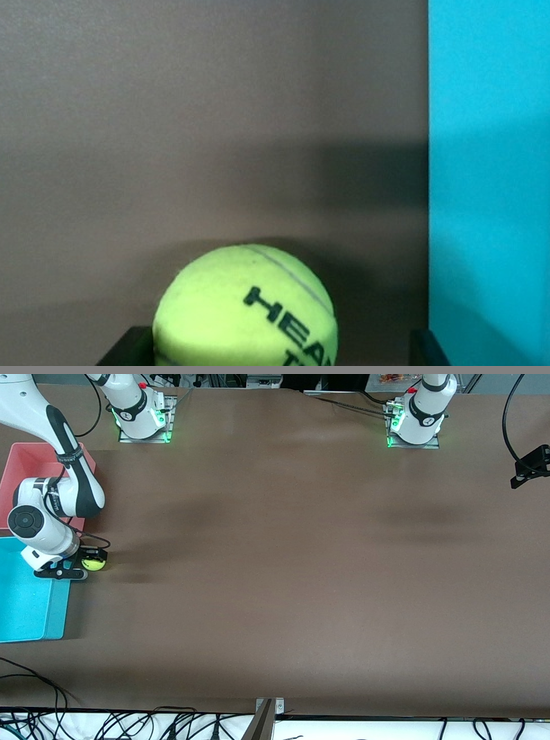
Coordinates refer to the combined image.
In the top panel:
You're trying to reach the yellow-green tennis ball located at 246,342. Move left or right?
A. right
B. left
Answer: B. left
